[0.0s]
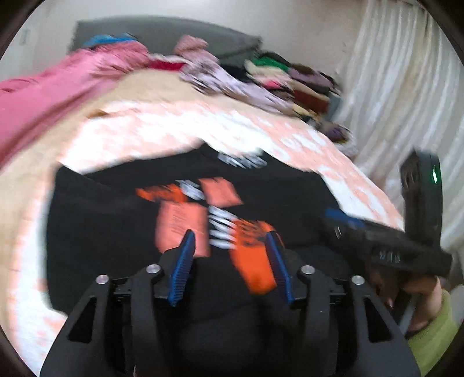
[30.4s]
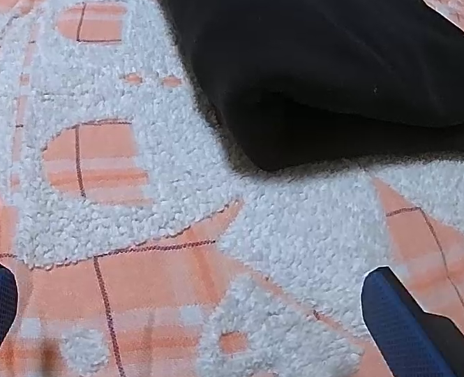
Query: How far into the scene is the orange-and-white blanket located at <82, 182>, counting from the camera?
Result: I'd say 0.177 m.
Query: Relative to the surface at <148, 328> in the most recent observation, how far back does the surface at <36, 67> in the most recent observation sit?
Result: 0.074 m more distance.
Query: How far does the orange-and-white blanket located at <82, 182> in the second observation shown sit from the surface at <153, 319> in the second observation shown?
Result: ~0.068 m
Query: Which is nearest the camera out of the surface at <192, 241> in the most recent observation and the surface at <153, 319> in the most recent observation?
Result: The surface at <153, 319> in the most recent observation is closest.
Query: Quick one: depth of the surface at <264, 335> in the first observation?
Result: 0.114 m or so.
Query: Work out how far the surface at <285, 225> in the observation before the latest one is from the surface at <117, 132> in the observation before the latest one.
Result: About 0.362 m apart.
